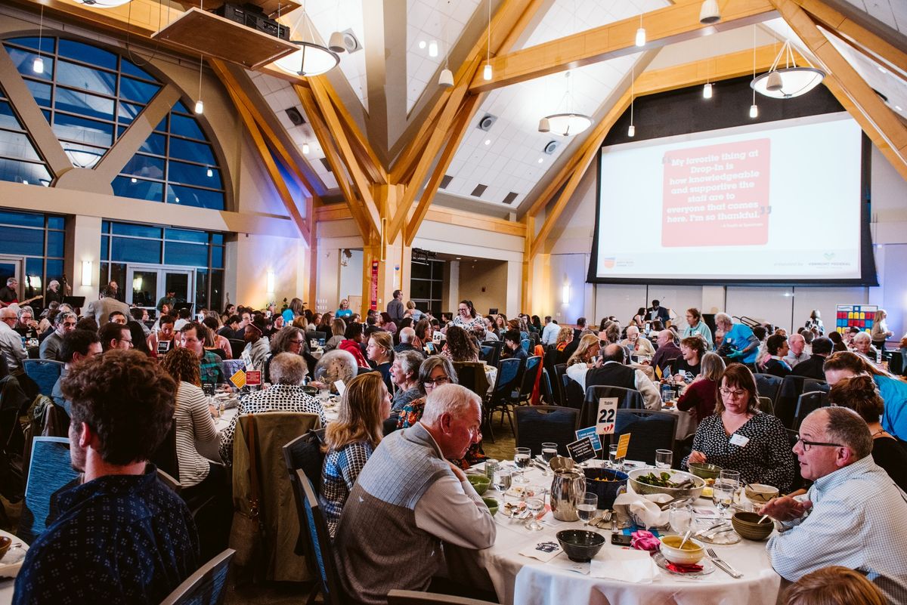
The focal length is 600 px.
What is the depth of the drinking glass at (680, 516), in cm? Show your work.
Edges: (679, 501), (679, 534)
True size ~ 11.6 cm
Size in the image = 534 - 501 = 33 px
Distance from the camera = focal length * true size / size in the image = 600 * 11.6 / 33 = 210.9 cm
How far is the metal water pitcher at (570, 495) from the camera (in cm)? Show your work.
Edges: (567, 470), (567, 521)
True size ~ 19.5 cm
Size in the image = 521 - 470 = 51 px
Distance from the camera = focal length * true size / size in the image = 600 * 19.5 / 51 = 229.4 cm
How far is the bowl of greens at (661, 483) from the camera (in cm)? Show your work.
Edges: (628, 478), (703, 488)
True size ~ 30.7 cm
Size in the image = sqrt((703 - 628)**2 + (488 - 478)**2) = 76 px
Distance from the camera = focal length * true size / size in the image = 600 * 30.7 / 76 = 242.4 cm
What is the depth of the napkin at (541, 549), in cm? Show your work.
Edges: (519, 554), (562, 549)
True size ~ 14.2 cm
Size in the image = sqrt((562 - 519)**2 + (554 - 549)**2) = 43 px
Distance from the camera = focal length * true size / size in the image = 600 * 14.2 / 43 = 198.1 cm
